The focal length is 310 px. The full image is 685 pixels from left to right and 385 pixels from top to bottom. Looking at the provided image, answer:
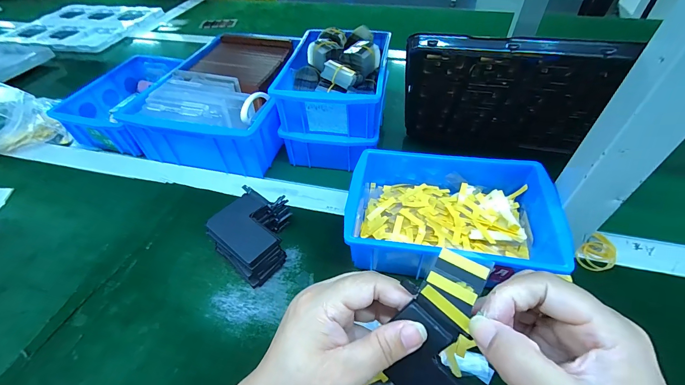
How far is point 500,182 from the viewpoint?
367 millimetres

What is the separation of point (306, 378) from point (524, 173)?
1.031 feet

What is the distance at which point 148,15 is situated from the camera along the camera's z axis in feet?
3.071

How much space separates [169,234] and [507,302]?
363mm

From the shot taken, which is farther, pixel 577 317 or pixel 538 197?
pixel 538 197

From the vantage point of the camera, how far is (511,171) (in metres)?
0.356

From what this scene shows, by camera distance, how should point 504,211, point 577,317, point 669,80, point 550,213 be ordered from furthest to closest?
point 504,211 → point 550,213 → point 669,80 → point 577,317

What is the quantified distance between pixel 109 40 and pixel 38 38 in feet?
0.678

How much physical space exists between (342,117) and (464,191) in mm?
170

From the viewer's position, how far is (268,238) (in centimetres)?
31.0

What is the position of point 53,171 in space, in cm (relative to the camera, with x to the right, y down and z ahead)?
(-43.1, -3.1, 46.7)

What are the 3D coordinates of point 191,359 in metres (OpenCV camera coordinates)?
(-0.135, 0.149, 0.280)

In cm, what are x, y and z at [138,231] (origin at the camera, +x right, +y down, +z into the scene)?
(-24.8, 4.7, 38.0)

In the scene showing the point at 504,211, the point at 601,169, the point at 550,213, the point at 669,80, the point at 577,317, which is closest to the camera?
the point at 577,317

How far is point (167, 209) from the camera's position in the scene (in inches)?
15.83

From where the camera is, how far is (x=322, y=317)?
17.3cm

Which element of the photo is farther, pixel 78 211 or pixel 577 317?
pixel 78 211

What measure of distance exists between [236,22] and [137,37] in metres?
0.281

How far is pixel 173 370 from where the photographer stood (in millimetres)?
273

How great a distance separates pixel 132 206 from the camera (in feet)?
1.354

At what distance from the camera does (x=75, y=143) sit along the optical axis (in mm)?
508

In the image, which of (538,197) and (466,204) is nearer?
(538,197)

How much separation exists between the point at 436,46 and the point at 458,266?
0.182 m
